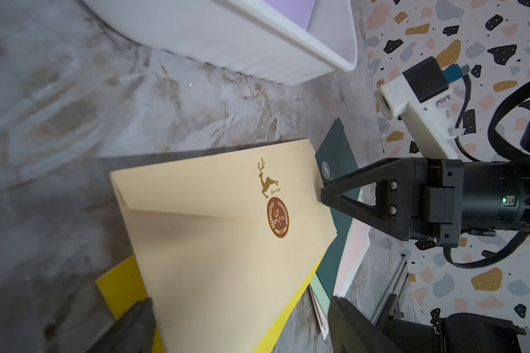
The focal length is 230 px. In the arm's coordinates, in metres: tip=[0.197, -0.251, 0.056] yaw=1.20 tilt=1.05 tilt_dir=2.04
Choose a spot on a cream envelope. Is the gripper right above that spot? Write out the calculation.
Cream envelope: pixel (220, 247)
Going straight down, the gripper lands at: (194, 298)
Gap right in the picture ≈ 0.018 m
Gap up in the picture ≈ 0.022 m
Picture right, in the arm's axes = (cos(yaw), sin(yaw)) = (cos(1.20), sin(1.20)) = (0.362, 0.932)
Picture up, in the arm's axes = (-sin(yaw), cos(yaw)) = (-0.932, 0.362)
Move = gap right × picture right + gap up × picture up = 0.018 × (0.362, 0.932) + 0.022 × (-0.932, 0.362) = (-0.014, 0.025) m
Target = tip + move = (0.197, -0.251) + (-0.014, 0.025) = (0.183, -0.226) m
Length of the move = √((-0.014)² + 0.025²) = 0.029 m
Lined up (within 0.02 m)? 0.029 ≥ 0.02, so no
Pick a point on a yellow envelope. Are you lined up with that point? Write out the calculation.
Yellow envelope: pixel (121, 282)
Going straight down, the gripper lands at: (194, 298)
Gap right in the picture ≈ -0.032 m
Gap up in the picture ≈ 0.010 m
Picture right, in the arm's axes = (cos(yaw), sin(yaw)) = (cos(1.20), sin(1.20)) = (0.362, 0.932)
Picture up, in the arm's axes = (-sin(yaw), cos(yaw)) = (-0.932, 0.362)
Move = gap right × picture right + gap up × picture up = -0.032 × (0.362, 0.932) + 0.010 × (-0.932, 0.362) = (-0.021, -0.026) m
Target = tip + move = (0.197, -0.251) + (-0.021, -0.026) = (0.176, -0.277) m
Length of the move = √((-0.021)² + (-0.026)²) = 0.033 m
Lined up (within 0.02 m)? 0.033 ≥ 0.02, so no
